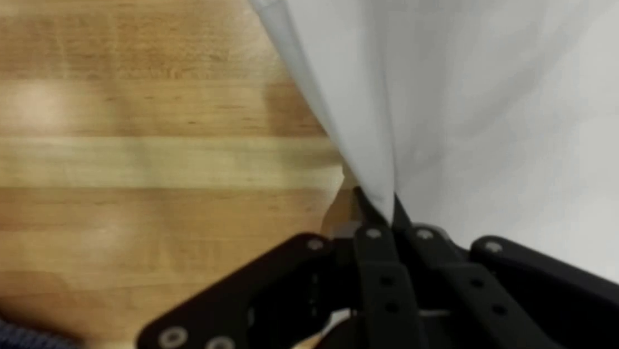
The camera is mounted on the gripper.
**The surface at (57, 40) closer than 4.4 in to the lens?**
No.

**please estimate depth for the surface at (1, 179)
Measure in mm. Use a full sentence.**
Relative to the camera, the surface at (1, 179) sits at a depth of 200 mm.

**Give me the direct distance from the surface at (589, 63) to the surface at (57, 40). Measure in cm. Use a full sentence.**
The surface at (589, 63) and the surface at (57, 40) sit about 21.8 cm from each other.

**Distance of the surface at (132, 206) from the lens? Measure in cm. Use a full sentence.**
The z-distance from the camera to the surface at (132, 206) is 20.3 cm.

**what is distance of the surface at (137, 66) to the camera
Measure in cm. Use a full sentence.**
Relative to the camera, the surface at (137, 66) sits at a depth of 17.2 cm.

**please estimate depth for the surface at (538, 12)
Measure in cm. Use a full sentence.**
From the lens, the surface at (538, 12) is about 15.7 cm away.

